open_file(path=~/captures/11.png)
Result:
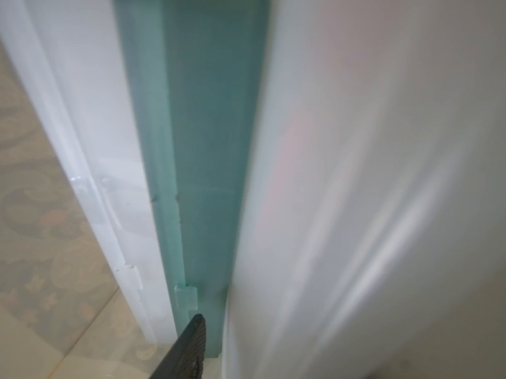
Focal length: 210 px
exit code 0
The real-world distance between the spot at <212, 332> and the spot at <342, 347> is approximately 0.072 m.
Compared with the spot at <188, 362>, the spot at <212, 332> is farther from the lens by 0.042 m.
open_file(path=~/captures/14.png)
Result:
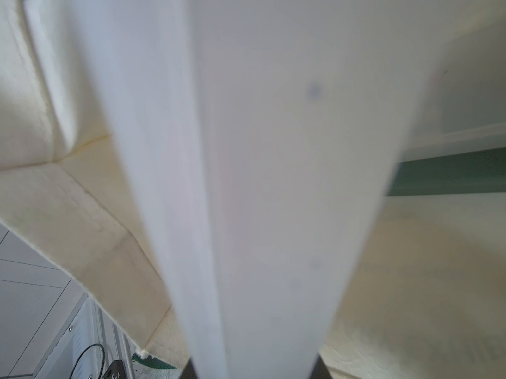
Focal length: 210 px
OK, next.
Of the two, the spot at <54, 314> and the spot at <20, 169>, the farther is the spot at <54, 314>.
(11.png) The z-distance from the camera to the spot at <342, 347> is 0.065 m.
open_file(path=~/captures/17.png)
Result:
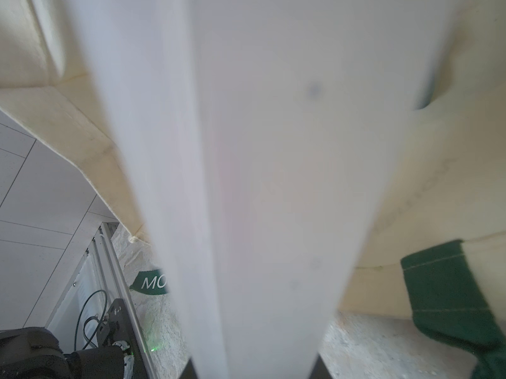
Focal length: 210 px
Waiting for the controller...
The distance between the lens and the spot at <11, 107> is 0.119 m.
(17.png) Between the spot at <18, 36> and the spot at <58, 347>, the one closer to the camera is the spot at <18, 36>.
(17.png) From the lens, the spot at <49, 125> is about 0.126 m away.
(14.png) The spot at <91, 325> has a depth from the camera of 0.393 m.
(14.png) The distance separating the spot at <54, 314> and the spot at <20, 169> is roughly 0.550 m.
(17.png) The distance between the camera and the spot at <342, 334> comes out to 0.163 m.
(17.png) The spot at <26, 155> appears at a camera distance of 0.391 m.
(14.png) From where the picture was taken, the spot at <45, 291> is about 0.431 m away.
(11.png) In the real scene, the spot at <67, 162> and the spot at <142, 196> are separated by 0.020 m, point to point.
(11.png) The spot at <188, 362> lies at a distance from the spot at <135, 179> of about 0.057 m.
